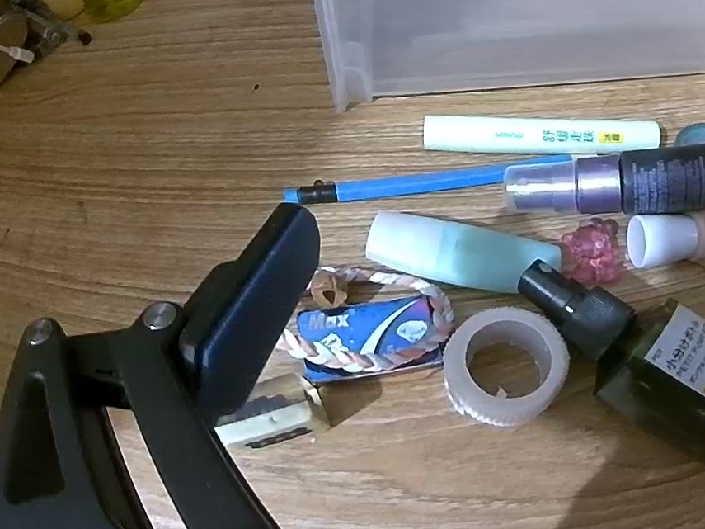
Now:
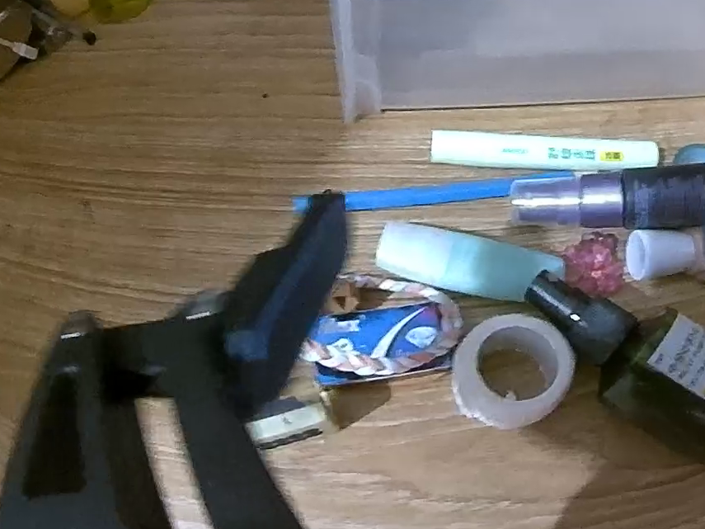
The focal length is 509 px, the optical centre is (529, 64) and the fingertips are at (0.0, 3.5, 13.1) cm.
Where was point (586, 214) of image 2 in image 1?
[583, 200]
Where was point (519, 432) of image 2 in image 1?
[515, 429]
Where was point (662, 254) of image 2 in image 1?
[664, 241]
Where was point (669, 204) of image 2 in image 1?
[669, 188]
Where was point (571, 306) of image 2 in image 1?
[566, 298]
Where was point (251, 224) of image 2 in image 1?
[248, 220]
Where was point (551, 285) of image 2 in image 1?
[544, 276]
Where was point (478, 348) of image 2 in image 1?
[467, 344]
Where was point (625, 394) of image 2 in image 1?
[622, 390]
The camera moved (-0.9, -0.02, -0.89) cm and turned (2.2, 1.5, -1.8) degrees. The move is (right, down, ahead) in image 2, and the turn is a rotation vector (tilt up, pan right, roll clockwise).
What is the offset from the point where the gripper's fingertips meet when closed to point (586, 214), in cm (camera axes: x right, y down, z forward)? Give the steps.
Same point in image 1: (583, 200)
Lens distortion: small
Corrected for the turn = (583, 200) rotated by (-2.2, -1.5, 1.8) degrees = (565, 222)
Disparity in x = 565 − 586 = -21 px
Pixels from centre = 565 − 529 = 36 px
Depth = (focal length × move right − pixels from centre × move ahead) ÷ disparity = (509 × (-0.9) − 36 × (-0.89)) ÷ (-21) = (-458.1 − (-32.04)) ÷ (-21) = -426.06 ÷ (-21) = 20.3 cm
Right of the camera ≈ 2.4 cm
Down from the camera ≈ 6.2 cm
Offset = (right, down, depth) − fingertips = (2.4, 6.2, 20.3) − (0.0, 3.5, 13.1) = (2.4, 2.7, 7.2) cm
Between the fingers? no
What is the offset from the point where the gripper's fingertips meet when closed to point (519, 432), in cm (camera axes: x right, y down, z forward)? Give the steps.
Same point in image 1: (515, 429)
Lens distortion: too large to triangulate
Estimated depth ≈ 14.1 cm
Right of the camera ≈ -0.4 cm
Down from the camera ≈ 12.6 cm
Offset = (right, down, depth) − fingertips = (-0.4, 12.6, 14.1) − (0.0, 3.5, 13.1) = (-0.4, 9.1, 1.0) cm
Between the fingers? no
